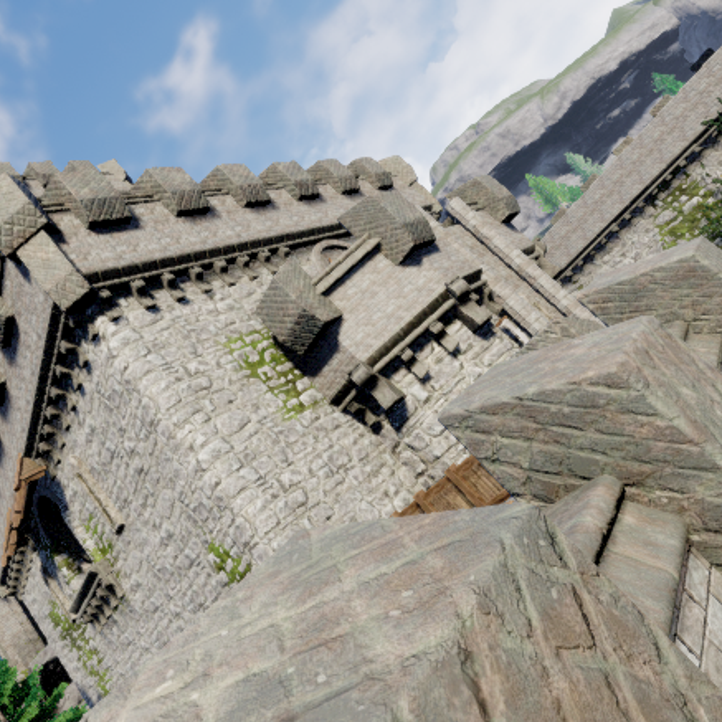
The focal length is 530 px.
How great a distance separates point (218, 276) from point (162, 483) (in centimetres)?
636

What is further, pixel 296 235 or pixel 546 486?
pixel 296 235

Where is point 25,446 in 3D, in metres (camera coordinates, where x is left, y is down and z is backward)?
(11.02, 2.81, -16.05)

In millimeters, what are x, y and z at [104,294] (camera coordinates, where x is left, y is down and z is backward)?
(6392, -1647, -12451)

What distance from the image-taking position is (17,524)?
1643 cm

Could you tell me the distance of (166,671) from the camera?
6.28 ft

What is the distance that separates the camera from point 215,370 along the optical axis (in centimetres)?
1311

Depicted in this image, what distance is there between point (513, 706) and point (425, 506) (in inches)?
444

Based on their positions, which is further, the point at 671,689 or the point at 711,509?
the point at 711,509

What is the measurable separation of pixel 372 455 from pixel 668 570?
37.0 ft

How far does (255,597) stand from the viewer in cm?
225

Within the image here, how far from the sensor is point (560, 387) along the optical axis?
3630 millimetres

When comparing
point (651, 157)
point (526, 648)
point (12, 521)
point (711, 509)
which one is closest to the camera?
point (526, 648)

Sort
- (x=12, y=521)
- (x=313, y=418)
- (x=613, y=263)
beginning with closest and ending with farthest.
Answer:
(x=313, y=418) → (x=12, y=521) → (x=613, y=263)

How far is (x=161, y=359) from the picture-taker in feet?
40.7

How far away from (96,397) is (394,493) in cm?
819

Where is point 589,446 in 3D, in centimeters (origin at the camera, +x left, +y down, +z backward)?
(-145, 56, -365)

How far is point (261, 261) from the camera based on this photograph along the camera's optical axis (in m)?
17.2

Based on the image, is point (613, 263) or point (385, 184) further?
point (613, 263)

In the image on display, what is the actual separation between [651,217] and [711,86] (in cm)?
749

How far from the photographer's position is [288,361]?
14812 mm

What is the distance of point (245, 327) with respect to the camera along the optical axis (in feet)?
48.4

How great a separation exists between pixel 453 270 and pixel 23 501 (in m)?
15.7
